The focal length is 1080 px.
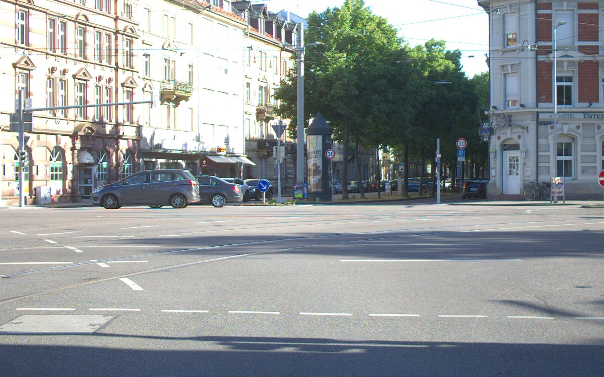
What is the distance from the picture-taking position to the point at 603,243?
21.2m

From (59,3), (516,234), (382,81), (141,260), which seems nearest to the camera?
(141,260)

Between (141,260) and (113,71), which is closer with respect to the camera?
(141,260)

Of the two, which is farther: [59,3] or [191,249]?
[59,3]

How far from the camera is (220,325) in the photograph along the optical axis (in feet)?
32.7

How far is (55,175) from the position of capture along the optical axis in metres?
64.0

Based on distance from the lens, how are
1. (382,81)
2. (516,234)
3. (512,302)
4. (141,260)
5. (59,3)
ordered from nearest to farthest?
(512,302) → (141,260) → (516,234) → (59,3) → (382,81)

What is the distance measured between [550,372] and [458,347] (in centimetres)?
106

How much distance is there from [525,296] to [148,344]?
17.7 feet

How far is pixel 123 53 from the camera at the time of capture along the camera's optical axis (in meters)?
73.3

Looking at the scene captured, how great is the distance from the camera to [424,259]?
17286mm

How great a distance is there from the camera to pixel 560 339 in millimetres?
9664

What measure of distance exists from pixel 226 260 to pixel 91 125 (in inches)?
2080

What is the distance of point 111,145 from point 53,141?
26.8ft

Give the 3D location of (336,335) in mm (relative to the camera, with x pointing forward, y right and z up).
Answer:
(9730, 331, -1349)

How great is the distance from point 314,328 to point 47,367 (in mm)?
2974

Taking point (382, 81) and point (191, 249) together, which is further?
point (382, 81)

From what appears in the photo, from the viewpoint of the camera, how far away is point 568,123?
57.5 metres

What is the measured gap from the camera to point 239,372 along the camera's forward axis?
781 cm

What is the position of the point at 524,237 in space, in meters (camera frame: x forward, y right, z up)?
(22.39, 4.67, -1.10)

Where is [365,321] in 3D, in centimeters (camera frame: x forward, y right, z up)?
(1054, 64, -133)

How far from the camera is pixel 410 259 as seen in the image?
687 inches

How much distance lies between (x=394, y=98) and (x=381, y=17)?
5396 mm
